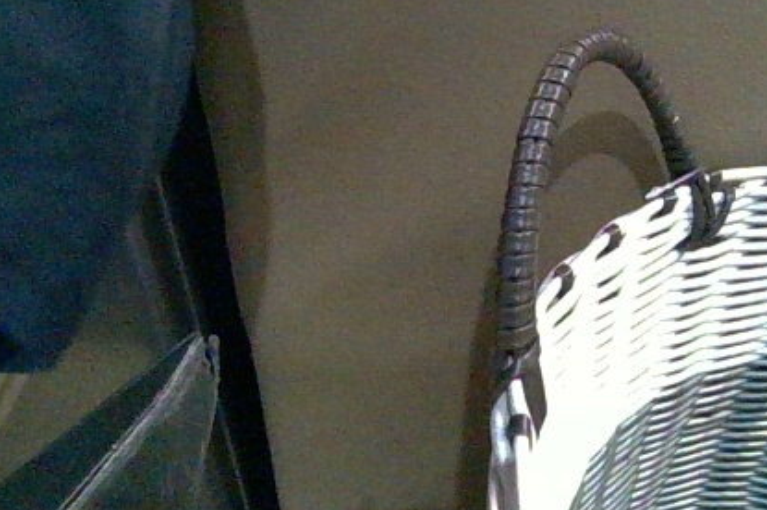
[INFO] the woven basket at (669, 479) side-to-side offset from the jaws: Right 121 mm.
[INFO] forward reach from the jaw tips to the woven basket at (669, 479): 196 mm.
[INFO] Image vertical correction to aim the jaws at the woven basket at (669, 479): Down.
